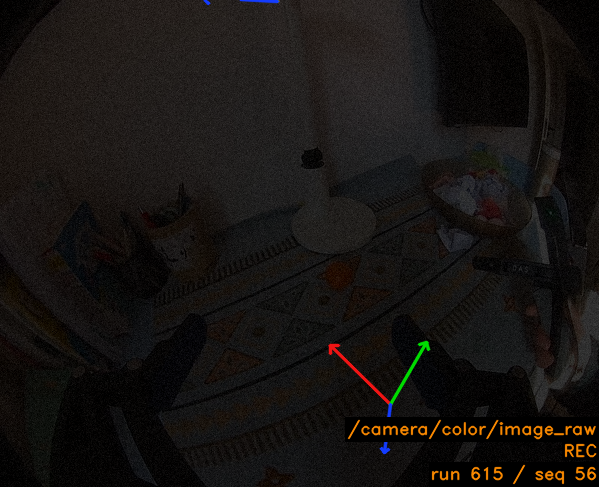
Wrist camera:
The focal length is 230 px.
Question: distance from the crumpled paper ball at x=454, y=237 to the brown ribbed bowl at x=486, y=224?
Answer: 6.3 centimeters

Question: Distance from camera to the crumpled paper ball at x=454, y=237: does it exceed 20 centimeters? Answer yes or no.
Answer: yes

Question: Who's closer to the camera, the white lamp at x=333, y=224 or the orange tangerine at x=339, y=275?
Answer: the orange tangerine

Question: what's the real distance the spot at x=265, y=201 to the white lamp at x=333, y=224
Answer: 14.7 centimeters

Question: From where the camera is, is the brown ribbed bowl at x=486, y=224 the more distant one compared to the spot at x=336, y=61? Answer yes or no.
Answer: no

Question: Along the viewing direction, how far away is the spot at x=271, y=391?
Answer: 23.1 centimeters

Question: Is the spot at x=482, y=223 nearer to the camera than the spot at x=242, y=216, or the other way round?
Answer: the spot at x=482, y=223

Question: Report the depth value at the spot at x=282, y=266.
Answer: 37.6 centimeters

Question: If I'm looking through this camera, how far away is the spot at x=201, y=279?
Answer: 38.0 centimeters

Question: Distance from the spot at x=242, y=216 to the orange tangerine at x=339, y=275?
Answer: 24.3 centimeters

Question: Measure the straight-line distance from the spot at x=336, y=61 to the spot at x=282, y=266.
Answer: 40.2 centimeters

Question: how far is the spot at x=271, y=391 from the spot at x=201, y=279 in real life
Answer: 23.4 centimeters

